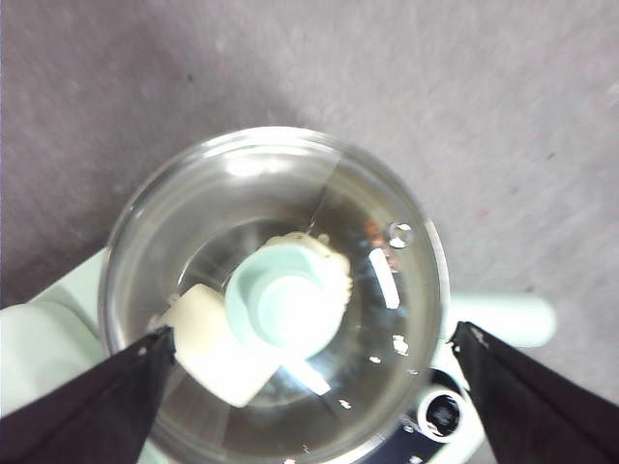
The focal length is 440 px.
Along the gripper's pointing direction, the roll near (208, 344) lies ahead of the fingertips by 2.8 in.
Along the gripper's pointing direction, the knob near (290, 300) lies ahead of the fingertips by 1.5 in.
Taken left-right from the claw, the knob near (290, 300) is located 0.4 in left.
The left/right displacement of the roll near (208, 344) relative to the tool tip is 2.1 in left.
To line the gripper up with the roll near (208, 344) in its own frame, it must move 2.1 in down.
